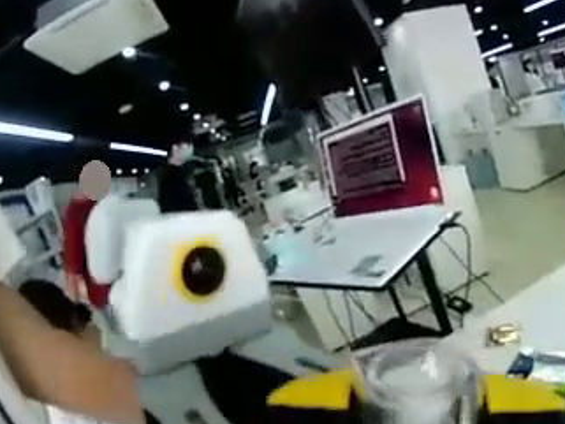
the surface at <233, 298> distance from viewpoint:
0.16 m
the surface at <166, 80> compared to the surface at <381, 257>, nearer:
The surface at <381, 257>
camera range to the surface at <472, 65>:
4.07 m
